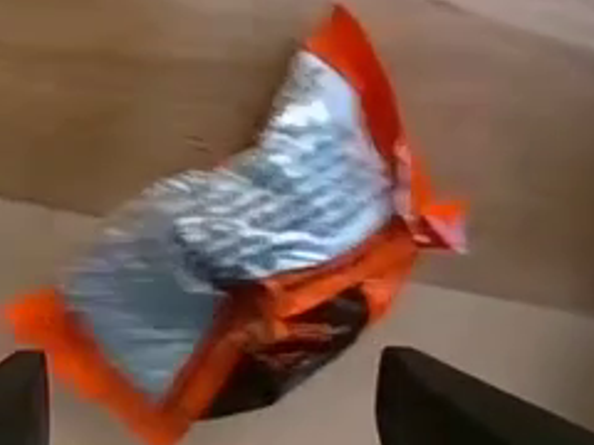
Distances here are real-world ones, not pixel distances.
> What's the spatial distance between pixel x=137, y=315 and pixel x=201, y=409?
about 1.8 cm
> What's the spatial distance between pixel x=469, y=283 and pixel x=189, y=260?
about 6.1 cm
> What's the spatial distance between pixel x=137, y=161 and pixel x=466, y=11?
about 5.5 cm
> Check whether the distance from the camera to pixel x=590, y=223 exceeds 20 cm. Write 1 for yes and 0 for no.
0
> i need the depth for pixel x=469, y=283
about 15.0 cm
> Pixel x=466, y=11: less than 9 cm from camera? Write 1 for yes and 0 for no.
0
